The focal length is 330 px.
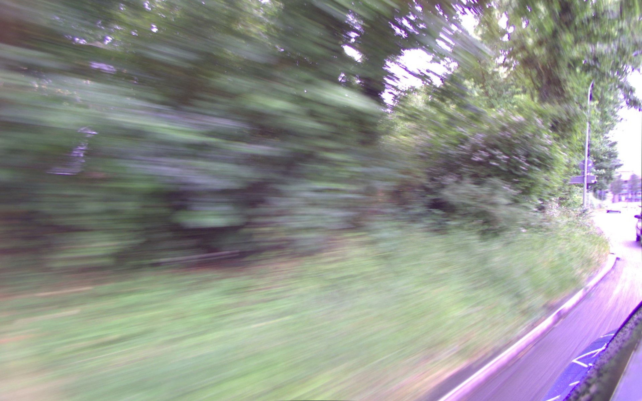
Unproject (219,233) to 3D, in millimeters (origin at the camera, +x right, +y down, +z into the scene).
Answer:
(-1392, 507, 4748)

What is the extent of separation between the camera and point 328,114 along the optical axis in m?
3.61

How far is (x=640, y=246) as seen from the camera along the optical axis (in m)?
11.1

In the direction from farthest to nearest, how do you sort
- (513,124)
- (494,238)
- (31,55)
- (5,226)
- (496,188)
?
(513,124), (496,188), (494,238), (5,226), (31,55)

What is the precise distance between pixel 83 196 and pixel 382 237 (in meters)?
3.95

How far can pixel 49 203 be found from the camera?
11.8ft

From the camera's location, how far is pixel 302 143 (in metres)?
3.63

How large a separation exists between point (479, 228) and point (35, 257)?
21.2 feet

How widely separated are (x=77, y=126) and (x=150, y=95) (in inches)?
31.9

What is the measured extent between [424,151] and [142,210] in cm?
827

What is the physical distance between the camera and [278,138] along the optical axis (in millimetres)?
3878

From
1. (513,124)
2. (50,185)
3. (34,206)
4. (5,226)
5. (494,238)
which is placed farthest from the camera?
(513,124)

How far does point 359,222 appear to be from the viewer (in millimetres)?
5745

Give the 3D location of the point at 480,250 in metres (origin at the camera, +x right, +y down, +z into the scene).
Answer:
(2.93, 0.92, 5.93)

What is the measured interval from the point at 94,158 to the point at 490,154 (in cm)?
850

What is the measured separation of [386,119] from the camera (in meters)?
4.31

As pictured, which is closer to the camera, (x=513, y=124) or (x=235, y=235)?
(x=235, y=235)

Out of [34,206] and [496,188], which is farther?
[496,188]

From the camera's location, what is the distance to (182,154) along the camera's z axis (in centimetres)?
368

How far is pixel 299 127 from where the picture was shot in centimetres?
393

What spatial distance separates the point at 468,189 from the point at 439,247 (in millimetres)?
1967

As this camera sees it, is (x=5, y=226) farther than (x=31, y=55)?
Yes

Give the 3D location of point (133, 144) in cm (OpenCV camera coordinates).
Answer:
(-171, -47, 310)
